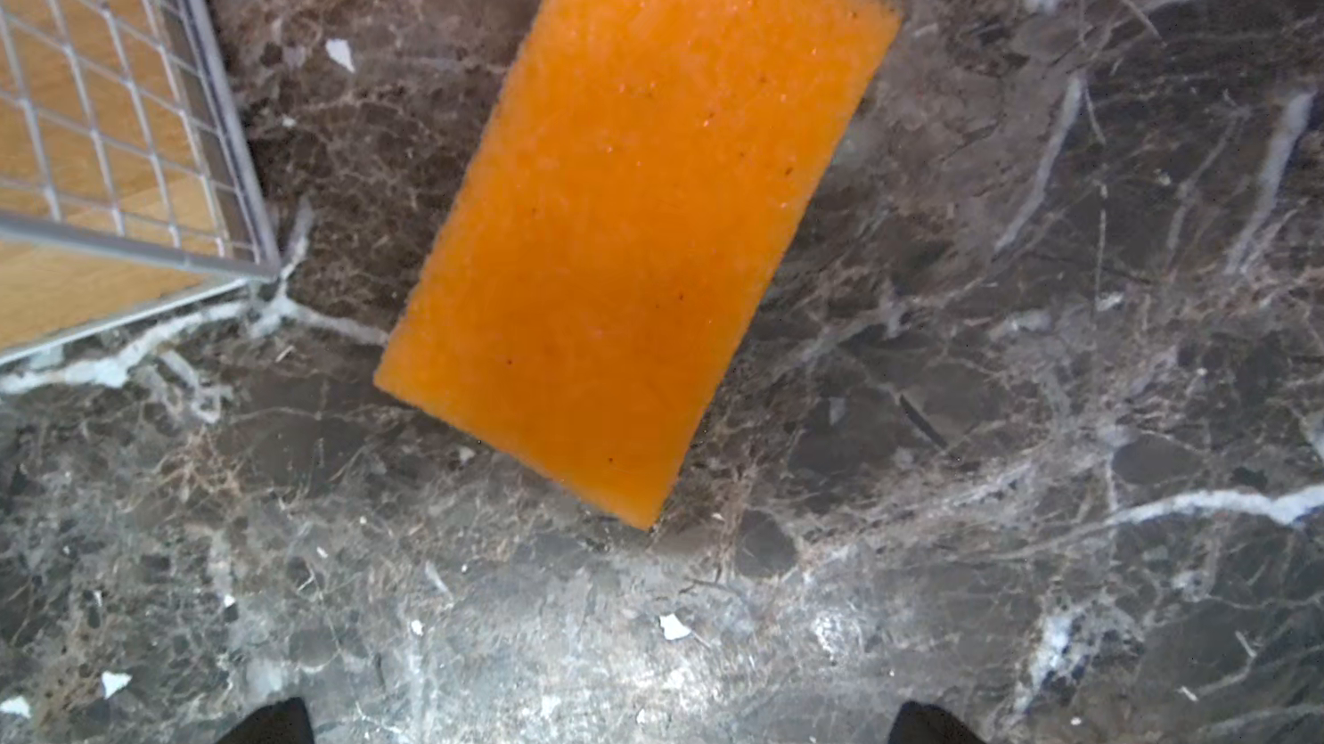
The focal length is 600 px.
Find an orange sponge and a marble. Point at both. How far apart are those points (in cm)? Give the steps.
Orange sponge: pixel (700, 54), depth ≈ 12.7 cm
Marble: pixel (1110, 314), depth ≈ 14.8 cm
Difference across the image ≈ 11.6 cm
Depth difference = 14.8 - 12.7 = 2.1 cm
Straight-line distance = sqrt(difference across the image^2 + depth difference^2) = sqrt(11.6^2 + 2.1^2) = 11.8 cm
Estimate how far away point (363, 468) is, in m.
0.15
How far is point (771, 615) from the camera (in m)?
0.16
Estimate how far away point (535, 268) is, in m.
0.13
